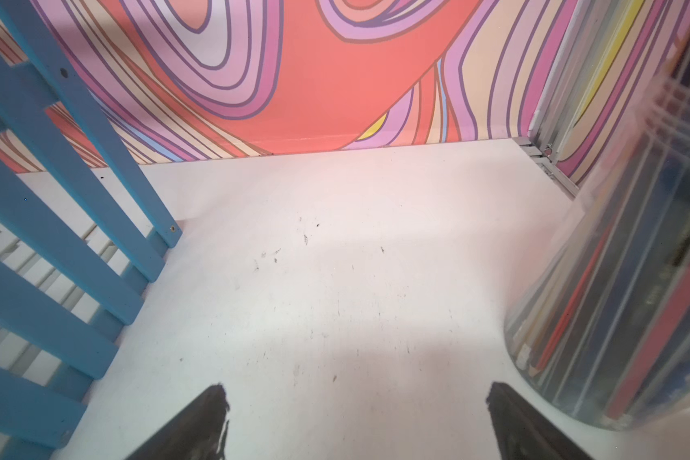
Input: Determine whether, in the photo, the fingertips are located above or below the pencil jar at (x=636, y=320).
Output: below
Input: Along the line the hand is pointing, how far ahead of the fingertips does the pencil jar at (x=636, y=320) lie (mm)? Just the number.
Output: 30
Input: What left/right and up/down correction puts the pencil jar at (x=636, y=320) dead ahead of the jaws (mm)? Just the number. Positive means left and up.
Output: [-118, +7]
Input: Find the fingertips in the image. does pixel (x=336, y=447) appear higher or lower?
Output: lower
